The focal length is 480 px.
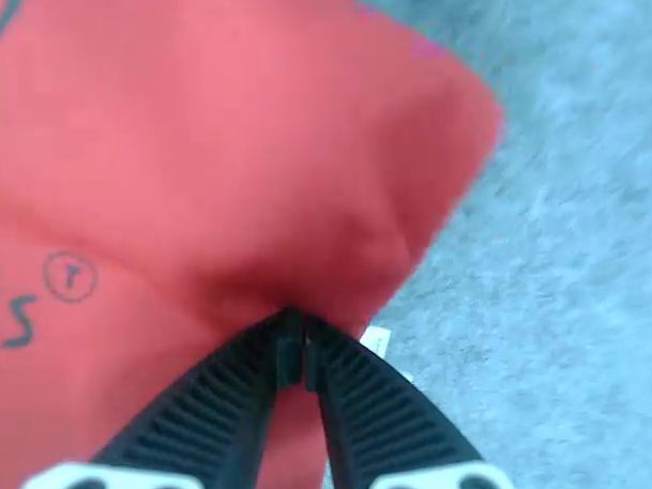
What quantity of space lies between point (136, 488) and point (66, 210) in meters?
0.089

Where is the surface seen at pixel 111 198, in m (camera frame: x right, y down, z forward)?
(-0.059, -0.013, 0.134)

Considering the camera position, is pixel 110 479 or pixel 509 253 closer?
pixel 110 479

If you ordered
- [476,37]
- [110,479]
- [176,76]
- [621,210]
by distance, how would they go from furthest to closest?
[621,210] > [476,37] > [176,76] > [110,479]

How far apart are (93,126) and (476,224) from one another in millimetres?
150

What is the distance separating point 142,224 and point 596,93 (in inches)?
7.63

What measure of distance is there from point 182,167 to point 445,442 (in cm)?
9.7

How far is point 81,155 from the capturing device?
0.434ft

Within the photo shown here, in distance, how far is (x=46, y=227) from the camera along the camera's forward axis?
134 millimetres

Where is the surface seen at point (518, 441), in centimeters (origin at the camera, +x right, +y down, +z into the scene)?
(9.2, 9.4, 22.9)

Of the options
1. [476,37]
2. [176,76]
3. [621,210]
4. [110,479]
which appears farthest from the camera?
[621,210]

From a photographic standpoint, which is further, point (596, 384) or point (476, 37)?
point (596, 384)

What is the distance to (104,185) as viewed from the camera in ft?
0.439

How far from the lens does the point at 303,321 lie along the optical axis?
130 mm

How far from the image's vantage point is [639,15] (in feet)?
0.677

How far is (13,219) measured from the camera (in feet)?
0.436

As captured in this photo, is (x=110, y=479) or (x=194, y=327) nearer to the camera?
(x=110, y=479)

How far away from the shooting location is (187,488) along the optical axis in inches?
2.79

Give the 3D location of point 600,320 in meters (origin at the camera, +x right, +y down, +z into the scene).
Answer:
(0.131, 0.036, 0.229)

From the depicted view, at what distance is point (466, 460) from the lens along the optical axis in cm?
8.0

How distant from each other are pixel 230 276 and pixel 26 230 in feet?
0.184

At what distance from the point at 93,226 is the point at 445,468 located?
0.358 ft

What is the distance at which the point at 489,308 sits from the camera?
0.707 ft
